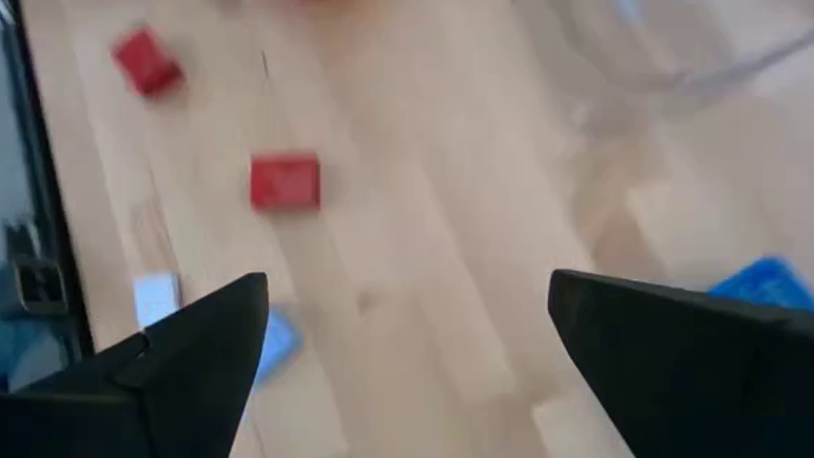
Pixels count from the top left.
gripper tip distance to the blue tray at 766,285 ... 32.8 cm
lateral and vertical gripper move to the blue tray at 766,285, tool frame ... 25.6 cm right and 9.8 cm down
